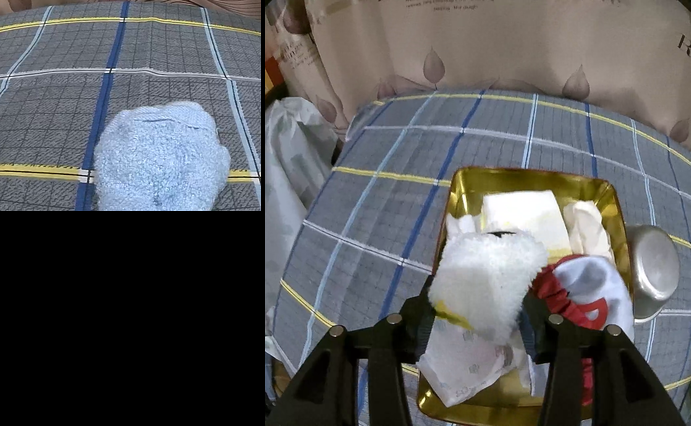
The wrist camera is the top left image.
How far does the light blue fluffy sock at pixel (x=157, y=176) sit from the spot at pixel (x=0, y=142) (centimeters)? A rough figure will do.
approx 13 cm
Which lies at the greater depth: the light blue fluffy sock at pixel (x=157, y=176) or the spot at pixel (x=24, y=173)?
The spot at pixel (x=24, y=173).
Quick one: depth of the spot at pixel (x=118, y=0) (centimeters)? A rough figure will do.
Maybe 33 cm.
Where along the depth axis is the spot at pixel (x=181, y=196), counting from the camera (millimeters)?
About 88 mm.
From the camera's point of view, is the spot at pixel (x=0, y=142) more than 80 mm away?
yep
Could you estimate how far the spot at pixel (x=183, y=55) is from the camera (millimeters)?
Roughly 238 mm.
